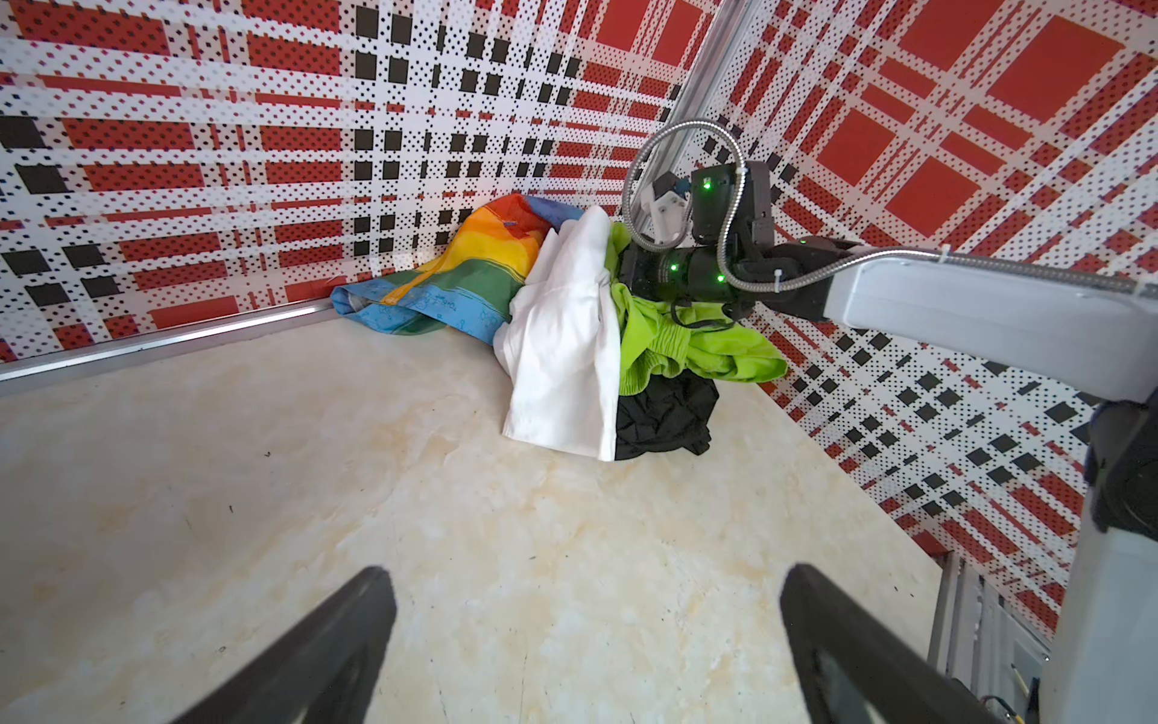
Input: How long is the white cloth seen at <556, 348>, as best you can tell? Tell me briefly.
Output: I make the white cloth seen at <556, 348> about 10.1 in.
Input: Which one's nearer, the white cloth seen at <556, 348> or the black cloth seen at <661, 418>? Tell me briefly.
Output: It's the white cloth.
